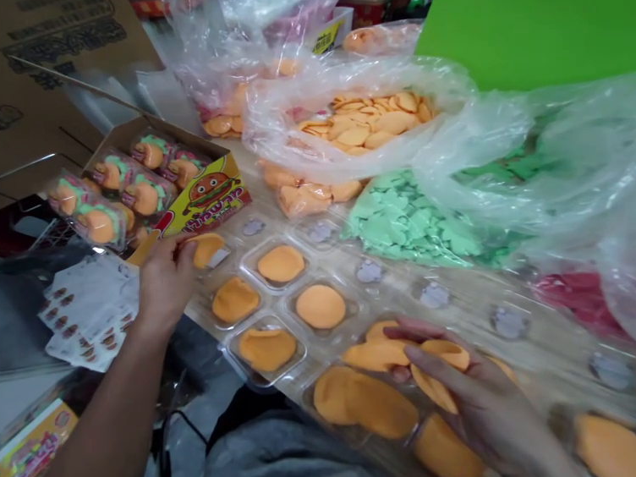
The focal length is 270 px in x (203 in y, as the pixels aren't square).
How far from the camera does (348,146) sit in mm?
438

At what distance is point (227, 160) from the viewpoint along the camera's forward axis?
0.315 metres

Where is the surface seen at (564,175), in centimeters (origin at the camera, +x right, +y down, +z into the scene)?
(28.9, -10.1, 35.3)

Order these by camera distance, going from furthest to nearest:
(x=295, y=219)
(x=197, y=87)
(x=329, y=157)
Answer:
(x=197, y=87) → (x=295, y=219) → (x=329, y=157)

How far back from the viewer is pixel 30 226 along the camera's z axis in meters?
1.061

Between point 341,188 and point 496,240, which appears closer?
point 496,240

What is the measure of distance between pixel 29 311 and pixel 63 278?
13.1cm

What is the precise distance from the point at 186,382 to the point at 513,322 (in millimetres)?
966

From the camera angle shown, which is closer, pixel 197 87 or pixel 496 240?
pixel 496 240

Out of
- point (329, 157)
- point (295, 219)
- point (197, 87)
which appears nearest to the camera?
point (329, 157)

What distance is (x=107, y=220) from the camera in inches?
11.08

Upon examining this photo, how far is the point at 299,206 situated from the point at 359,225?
0.095 meters

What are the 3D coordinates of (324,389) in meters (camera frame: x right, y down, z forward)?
(0.004, 0.208, 0.309)

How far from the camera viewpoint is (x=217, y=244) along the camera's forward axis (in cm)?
34.3

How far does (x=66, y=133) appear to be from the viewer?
374mm

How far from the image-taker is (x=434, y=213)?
1.232ft

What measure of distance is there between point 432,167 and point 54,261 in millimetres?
1244

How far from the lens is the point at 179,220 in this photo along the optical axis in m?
0.328

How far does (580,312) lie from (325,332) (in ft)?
0.959

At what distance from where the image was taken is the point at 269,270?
37.7 cm

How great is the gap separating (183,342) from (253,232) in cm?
81.2

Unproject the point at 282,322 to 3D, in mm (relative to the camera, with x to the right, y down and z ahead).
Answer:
(-44, 133, 337)

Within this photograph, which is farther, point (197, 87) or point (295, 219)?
point (197, 87)
